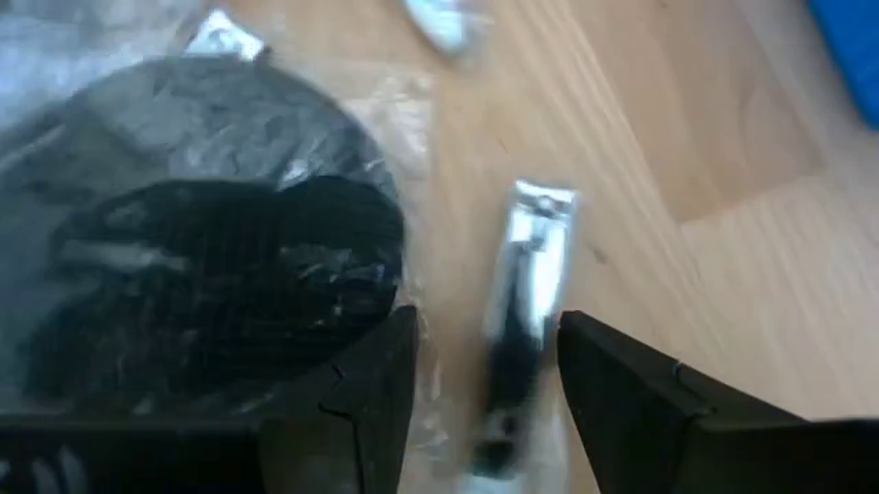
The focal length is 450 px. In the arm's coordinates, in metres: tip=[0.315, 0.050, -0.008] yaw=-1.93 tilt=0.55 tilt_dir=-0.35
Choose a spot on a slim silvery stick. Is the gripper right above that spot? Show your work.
Slim silvery stick: pixel (526, 297)
Where the gripper would land: (484, 325)
Offset right in the picture ≈ 0.010 m
Offset up in the picture ≈ 0.006 m
Picture right, in the arm's axes = (cos(yaw), sin(yaw)) = (cos(-1.93), sin(-1.93)) = (-0.352, -0.936)
Picture up, in the arm's axes = (-sin(yaw), cos(yaw)) = (0.936, -0.352)
Move = offset right × picture right + offset up × picture up = 0.010 × (-0.352, -0.936) + 0.006 × (0.936, -0.352) = (0.002, -0.011) m
New position = tip + move = (0.315, 0.050) + (0.002, -0.011) = (0.317, 0.039) m
Distance to move = √(0.002² + (-0.011)²) = 0.011 m
Lined up (within 0.02 m)? 0.011 < 0.02, so yes
